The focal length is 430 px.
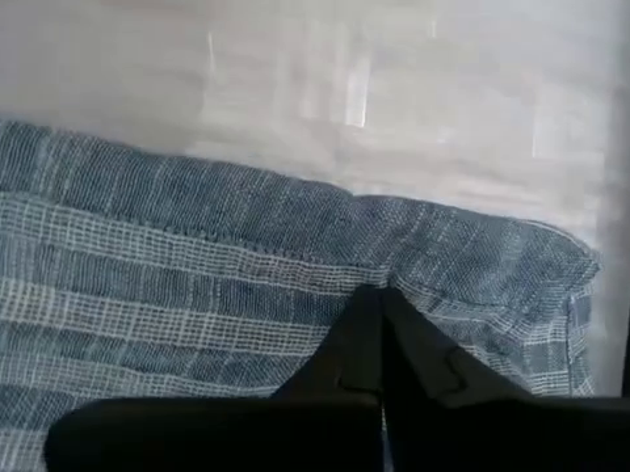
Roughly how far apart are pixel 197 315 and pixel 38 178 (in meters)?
0.048

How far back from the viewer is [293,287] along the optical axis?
11.3cm

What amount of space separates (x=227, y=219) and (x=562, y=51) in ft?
0.361

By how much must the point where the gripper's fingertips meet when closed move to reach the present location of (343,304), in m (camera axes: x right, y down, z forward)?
(-0.008, 0.000, 0.006)

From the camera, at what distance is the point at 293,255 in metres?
0.112

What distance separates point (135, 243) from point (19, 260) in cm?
2.5

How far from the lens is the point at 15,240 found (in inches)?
3.92

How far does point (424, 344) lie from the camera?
7.4 centimetres

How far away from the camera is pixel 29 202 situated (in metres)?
0.099

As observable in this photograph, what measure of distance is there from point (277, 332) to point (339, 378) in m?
0.052

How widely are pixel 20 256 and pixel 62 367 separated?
0.028 meters

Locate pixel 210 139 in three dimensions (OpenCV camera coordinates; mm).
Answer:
(-25, -24, 105)

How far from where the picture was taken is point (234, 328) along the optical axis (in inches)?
4.32

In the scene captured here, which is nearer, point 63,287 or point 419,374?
point 419,374

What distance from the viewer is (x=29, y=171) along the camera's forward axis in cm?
9.8

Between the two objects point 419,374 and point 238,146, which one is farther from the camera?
point 238,146

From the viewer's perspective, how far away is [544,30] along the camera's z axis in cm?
12.1

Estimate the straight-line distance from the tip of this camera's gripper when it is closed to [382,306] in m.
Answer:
0.018

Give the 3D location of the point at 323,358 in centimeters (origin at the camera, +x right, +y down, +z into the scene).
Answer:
(0.1, 2.0, 6.9)

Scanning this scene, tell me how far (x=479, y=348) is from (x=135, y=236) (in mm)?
99

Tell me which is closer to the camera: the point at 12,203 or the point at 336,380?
the point at 336,380

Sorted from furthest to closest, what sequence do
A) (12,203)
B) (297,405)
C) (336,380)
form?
1. (12,203)
2. (336,380)
3. (297,405)

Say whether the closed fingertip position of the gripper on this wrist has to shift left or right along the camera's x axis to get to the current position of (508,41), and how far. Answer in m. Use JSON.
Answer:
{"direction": "right", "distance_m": 0.040}

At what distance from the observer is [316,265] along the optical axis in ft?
0.372

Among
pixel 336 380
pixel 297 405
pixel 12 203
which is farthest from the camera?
pixel 12 203

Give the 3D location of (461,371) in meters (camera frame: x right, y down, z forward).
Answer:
(0.022, 0.021, 0.064)
